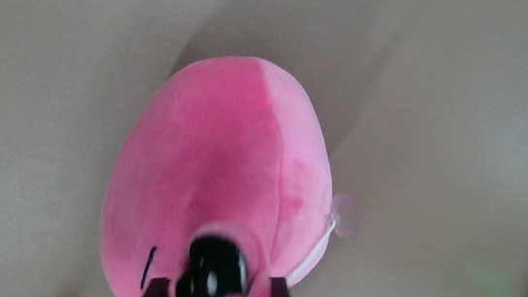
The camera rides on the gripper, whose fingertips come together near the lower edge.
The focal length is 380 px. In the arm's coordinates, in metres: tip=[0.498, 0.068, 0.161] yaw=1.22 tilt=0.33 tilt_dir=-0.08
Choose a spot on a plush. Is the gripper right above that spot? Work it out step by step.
Plush: pixel (221, 207)
Spot straight below the gripper: (218, 296)
Offset right in the image ≈ 0.004 m
Offset up in the image ≈ 0.026 m
Image right, in the arm's axes = (cos(yaw), sin(yaw)) = (cos(1.22), sin(1.22)) = (0.344, 0.939)
Image up, in the arm's axes = (-sin(yaw), cos(yaw)) = (-0.939, 0.344)
Move = offset right * image right + offset up * image up = 0.004 * (0.344, 0.939) + 0.026 * (-0.939, 0.344) = (-0.023, 0.013) m
New position = tip + move = (0.498, 0.068) + (-0.023, 0.013) = (0.475, 0.081) m
Distance to move = sqrt((-0.023)^2 + 0.013^2) = 0.026 m
Lined up (within 0.02 m)? 0.026 >= 0.02, so no
